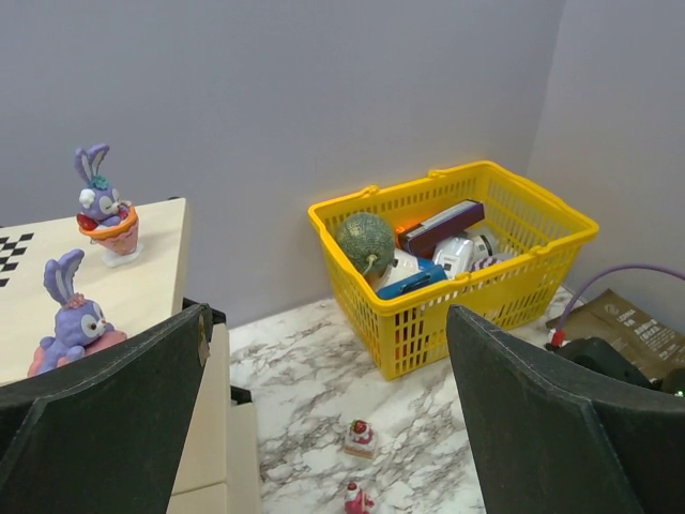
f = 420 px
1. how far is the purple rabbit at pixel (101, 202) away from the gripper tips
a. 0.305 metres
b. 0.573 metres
a
